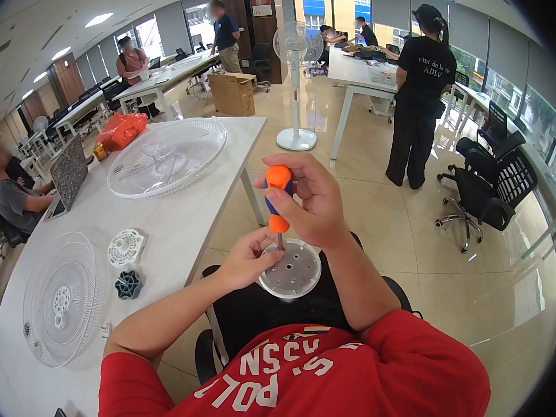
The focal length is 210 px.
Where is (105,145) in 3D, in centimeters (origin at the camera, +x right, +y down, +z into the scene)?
(-88.5, -33.8, 80.4)

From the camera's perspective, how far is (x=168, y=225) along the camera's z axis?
1.674 ft

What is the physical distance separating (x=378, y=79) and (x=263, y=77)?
292.4cm

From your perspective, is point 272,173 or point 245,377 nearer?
point 272,173

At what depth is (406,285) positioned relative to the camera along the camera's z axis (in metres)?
1.13

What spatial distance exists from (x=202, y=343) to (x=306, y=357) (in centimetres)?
37.1

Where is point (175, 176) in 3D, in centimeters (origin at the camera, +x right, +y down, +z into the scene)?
(-32.0, -10.3, 61.6)

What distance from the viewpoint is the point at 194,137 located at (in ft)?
2.46

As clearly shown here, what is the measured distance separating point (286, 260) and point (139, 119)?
106.2cm

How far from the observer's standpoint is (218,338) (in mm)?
494

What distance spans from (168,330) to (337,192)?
32.8 centimetres

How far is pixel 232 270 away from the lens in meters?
0.33

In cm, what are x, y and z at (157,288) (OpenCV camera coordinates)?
(-26.5, 17.9, 39.5)

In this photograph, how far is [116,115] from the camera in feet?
3.12

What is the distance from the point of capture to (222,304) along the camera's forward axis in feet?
1.82

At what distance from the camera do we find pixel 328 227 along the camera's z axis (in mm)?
242

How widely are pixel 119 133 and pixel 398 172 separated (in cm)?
204.9

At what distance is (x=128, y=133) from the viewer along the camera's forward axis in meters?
0.83

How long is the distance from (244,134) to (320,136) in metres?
1.51
